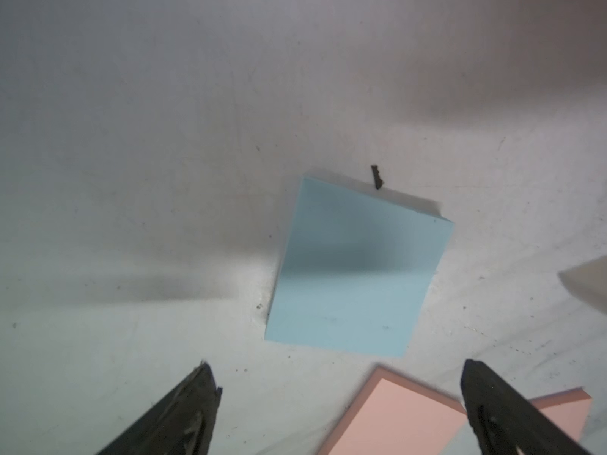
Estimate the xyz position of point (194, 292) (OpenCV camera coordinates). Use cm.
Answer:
(-5.0, 2.9, 12.7)

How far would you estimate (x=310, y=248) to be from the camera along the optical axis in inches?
4.75

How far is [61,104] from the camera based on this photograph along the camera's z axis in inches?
3.99

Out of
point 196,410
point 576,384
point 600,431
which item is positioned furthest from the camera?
point 600,431

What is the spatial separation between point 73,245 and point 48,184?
0.076 ft

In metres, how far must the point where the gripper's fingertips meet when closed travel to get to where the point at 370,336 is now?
0.05

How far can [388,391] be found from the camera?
0.15m

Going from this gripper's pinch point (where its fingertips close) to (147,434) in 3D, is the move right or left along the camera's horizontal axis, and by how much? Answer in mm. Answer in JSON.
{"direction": "left", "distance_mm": 49}

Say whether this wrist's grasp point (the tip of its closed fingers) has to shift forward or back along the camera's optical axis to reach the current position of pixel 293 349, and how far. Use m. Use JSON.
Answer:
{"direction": "forward", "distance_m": 0.047}

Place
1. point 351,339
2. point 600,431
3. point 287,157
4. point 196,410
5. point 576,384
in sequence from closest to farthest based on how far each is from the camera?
point 196,410 → point 287,157 → point 351,339 → point 576,384 → point 600,431

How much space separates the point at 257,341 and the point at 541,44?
19.2 cm

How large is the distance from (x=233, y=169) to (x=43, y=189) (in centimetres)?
6.9

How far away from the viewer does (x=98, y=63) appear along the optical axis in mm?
99

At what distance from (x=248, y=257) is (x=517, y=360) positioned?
0.635ft

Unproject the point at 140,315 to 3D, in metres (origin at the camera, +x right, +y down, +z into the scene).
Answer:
(-0.074, 0.038, 0.127)

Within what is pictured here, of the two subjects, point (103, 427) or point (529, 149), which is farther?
point (103, 427)

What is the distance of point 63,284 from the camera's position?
120 mm

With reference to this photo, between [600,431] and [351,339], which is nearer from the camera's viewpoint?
[351,339]

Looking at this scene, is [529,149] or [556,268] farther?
[556,268]

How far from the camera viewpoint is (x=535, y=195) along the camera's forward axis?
12.6 centimetres

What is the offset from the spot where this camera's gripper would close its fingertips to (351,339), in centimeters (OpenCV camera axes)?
(1.5, 0.6, 4.1)

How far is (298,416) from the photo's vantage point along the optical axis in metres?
0.15

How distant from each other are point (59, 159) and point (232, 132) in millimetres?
63

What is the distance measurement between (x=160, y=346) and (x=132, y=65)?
4.49 inches

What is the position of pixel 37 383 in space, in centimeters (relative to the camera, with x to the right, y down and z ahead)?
(-12.0, 6.7, 13.2)

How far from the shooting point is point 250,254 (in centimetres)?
12.4

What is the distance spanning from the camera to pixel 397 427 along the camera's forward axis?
0.16 m
